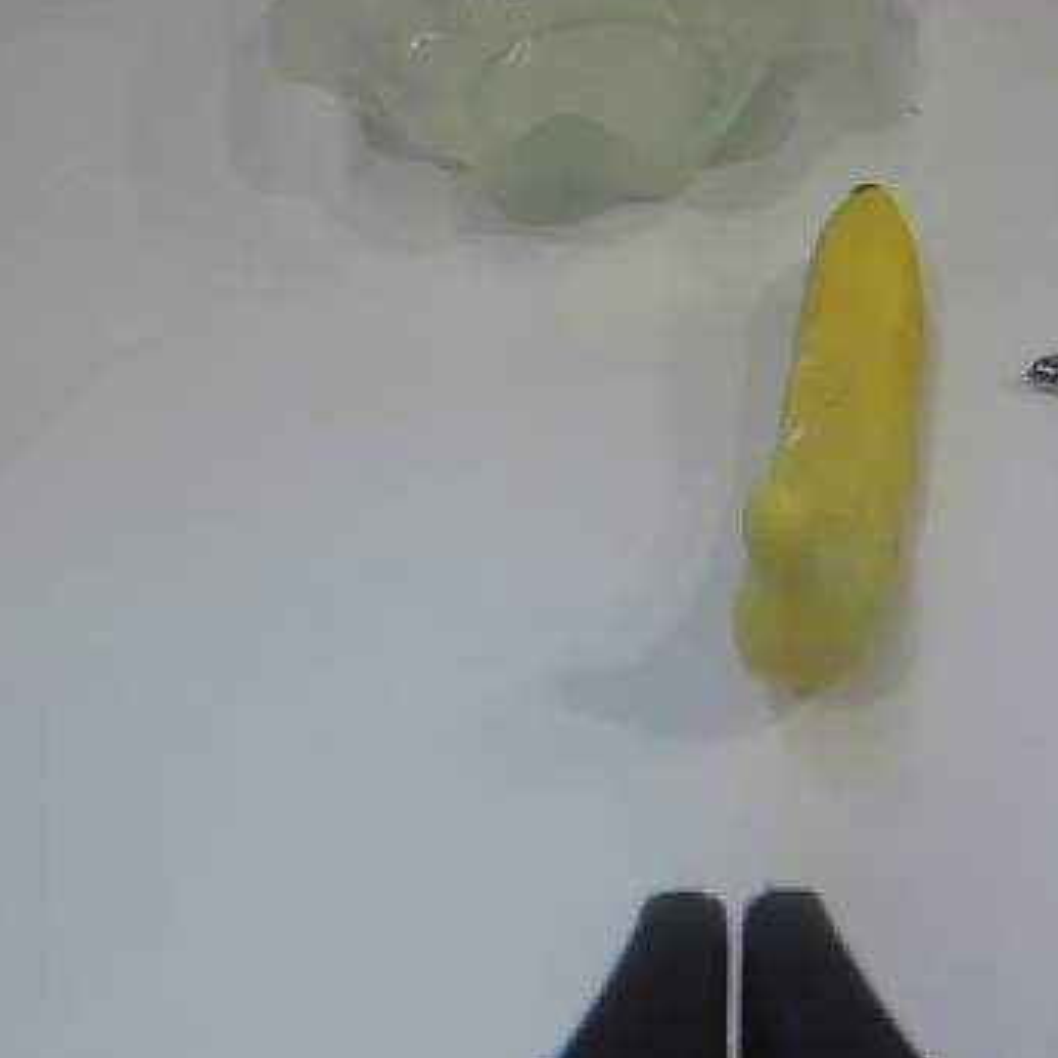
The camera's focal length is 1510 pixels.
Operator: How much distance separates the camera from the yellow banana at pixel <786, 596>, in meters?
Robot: 0.330
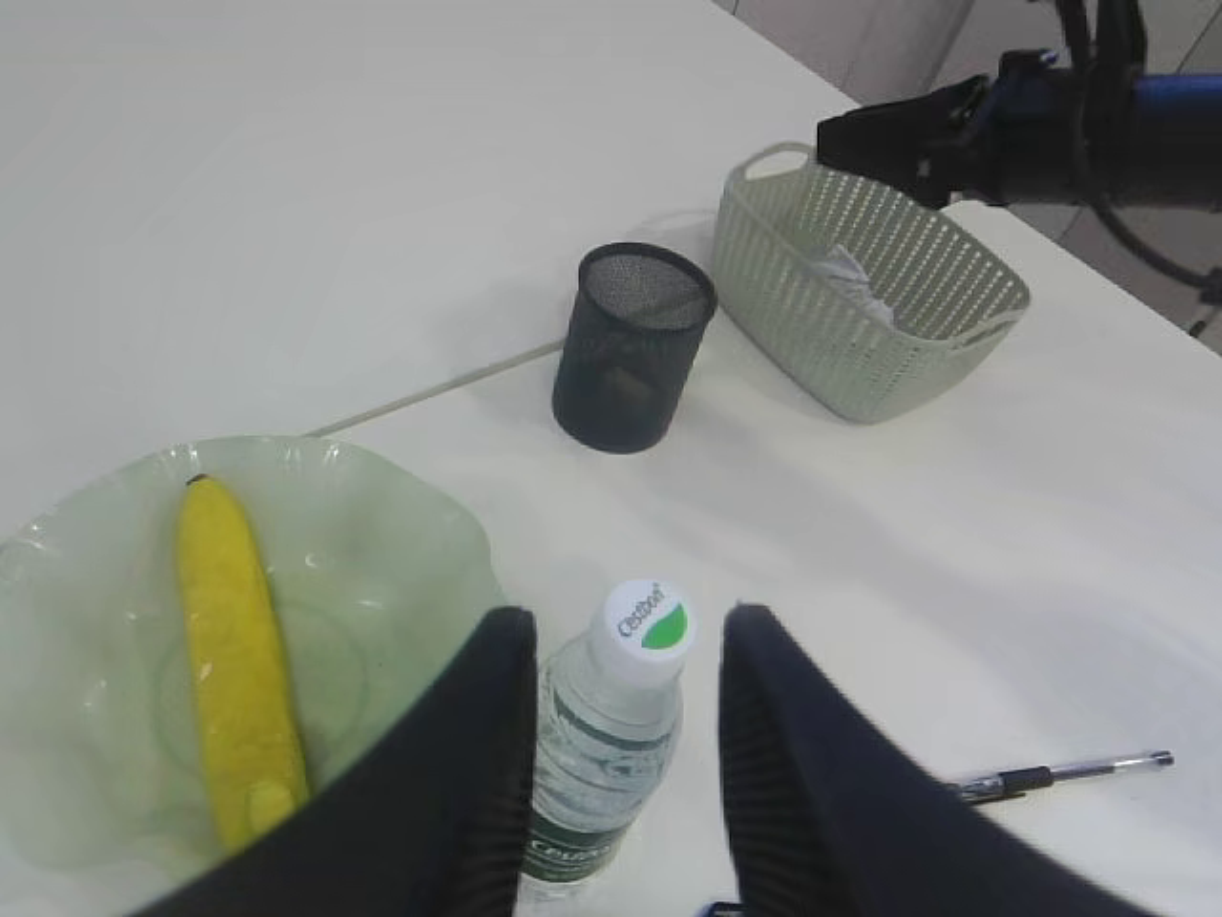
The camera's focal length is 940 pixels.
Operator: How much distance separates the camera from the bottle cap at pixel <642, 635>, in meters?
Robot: 0.290
